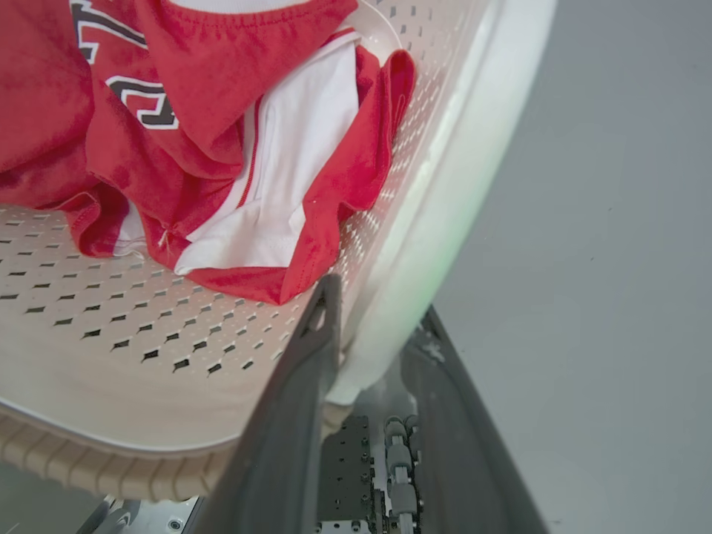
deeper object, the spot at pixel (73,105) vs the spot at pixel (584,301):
the spot at pixel (584,301)
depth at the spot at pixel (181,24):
180 mm
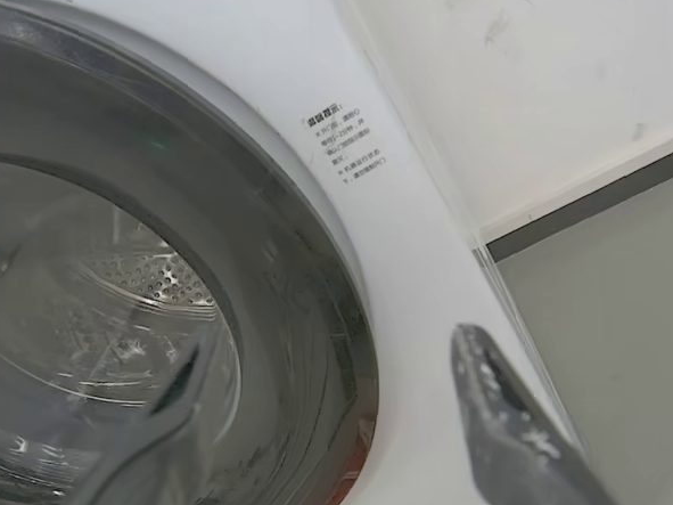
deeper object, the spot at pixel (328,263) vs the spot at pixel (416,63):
the spot at pixel (416,63)
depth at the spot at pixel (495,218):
1036 mm
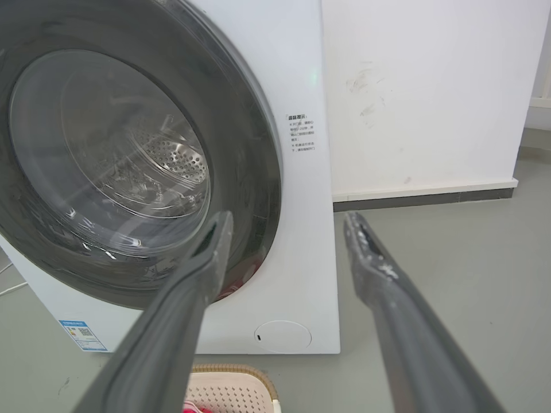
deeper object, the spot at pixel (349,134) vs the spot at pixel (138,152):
the spot at pixel (349,134)
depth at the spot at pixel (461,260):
777 mm
